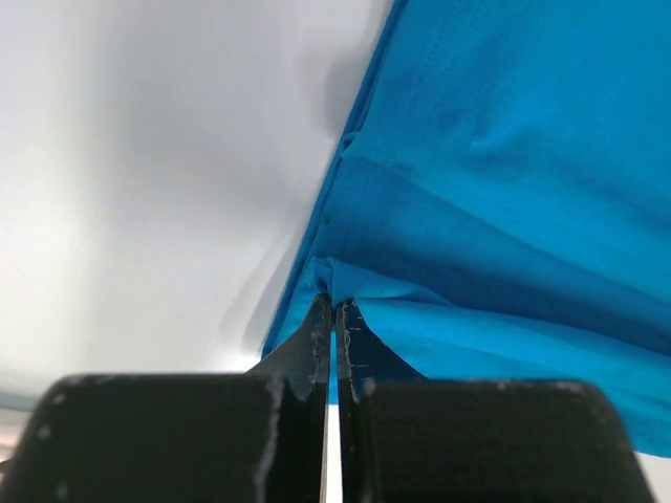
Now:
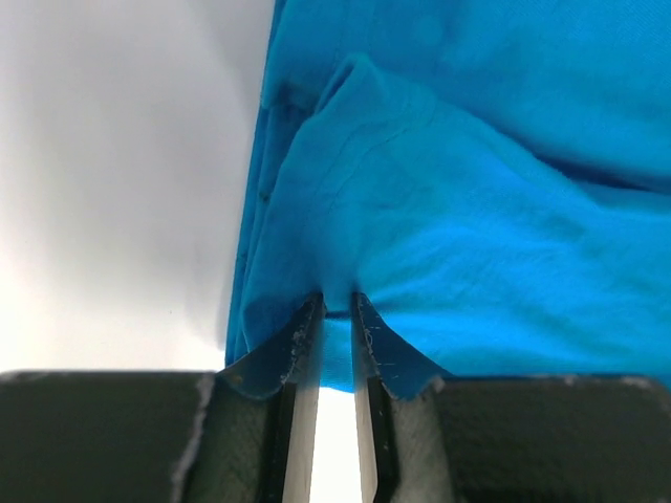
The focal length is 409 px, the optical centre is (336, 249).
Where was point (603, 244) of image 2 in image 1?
[569, 286]
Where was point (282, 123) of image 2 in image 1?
[346, 170]
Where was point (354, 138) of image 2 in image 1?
[395, 186]
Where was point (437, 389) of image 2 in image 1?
on the gripper
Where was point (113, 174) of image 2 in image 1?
[217, 191]
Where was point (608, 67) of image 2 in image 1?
[579, 157]
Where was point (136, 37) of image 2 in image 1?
[259, 102]
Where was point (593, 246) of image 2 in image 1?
[562, 287]
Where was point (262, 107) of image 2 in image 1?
[334, 158]
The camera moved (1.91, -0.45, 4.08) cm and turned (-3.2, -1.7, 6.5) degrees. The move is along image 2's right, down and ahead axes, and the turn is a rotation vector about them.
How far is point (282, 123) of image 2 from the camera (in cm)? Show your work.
Same point in image 1: (346, 170)
Lens distortion: small
With the camera's turn undone = (346, 170) rotated by (3.2, 1.7, -6.5) degrees = (348, 145)
Disparity in x = 348 - 282 = 66 px
Pixels from centre = 348 - 336 = 12 px
Depth = (focal length * move right - pixels from centre * move ahead) / disparity = (409 * 1.91 - 12 * 4.08) / 66 = (781.19 - 48.96) / 66 = 732.23 / 66 = 11.1 cm
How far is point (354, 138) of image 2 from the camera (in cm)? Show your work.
Same point in image 1: (395, 186)
Lens distortion: small
With the camera's turn undone = (395, 186) rotated by (3.2, 1.7, -6.5) degrees = (399, 155)
Disparity in x = 399 - 354 = 45 px
Pixels from centre = 399 - 336 = 63 px
Depth = (focal length * move right - pixels from centre * move ahead) / disparity = (409 * 1.91 - 63 * 4.08) / 45 = (781.19 - 257.04) / 45 = 524.15 / 45 = 11.6 cm
